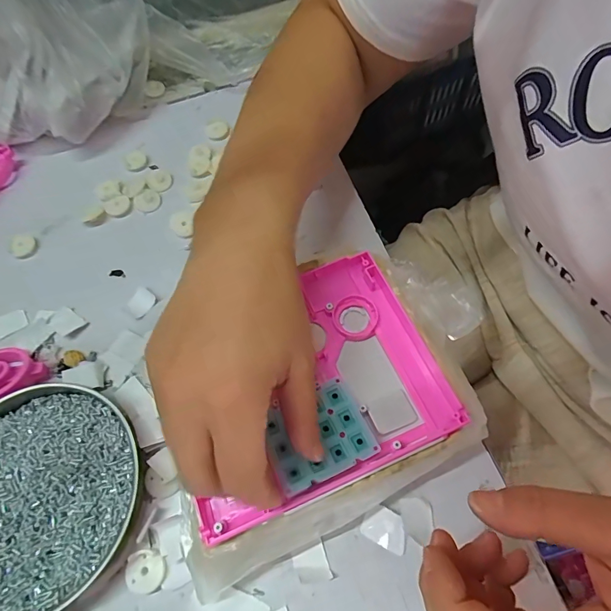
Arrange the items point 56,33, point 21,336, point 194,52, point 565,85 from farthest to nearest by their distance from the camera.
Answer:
point 194,52
point 56,33
point 21,336
point 565,85

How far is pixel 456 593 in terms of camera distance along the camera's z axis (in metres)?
0.149

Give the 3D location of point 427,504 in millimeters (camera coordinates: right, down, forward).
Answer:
(77, 126, 256)

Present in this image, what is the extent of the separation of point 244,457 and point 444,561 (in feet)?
0.295

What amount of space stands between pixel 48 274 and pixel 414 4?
1.136ft

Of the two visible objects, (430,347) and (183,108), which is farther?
(183,108)

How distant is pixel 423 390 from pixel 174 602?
0.199 m

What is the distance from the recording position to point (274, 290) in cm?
18.7

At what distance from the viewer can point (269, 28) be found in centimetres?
48.0

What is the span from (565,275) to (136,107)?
17.40 inches

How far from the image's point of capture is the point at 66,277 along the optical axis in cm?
35.3

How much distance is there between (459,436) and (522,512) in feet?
0.230

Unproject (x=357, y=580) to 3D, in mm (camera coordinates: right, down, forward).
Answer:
(31, 164, 242)

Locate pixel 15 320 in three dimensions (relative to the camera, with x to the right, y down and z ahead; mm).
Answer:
(-240, 12, 335)

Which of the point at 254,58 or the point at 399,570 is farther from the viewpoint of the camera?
the point at 254,58

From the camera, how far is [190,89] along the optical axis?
1.513 feet

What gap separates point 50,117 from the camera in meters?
0.372

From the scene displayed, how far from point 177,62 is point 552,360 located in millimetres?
483

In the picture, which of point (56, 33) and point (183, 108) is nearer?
point (56, 33)

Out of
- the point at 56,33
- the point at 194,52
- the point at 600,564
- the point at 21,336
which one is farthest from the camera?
the point at 194,52

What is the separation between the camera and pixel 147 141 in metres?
0.429

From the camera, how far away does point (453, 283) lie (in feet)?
1.278

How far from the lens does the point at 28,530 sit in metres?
0.251
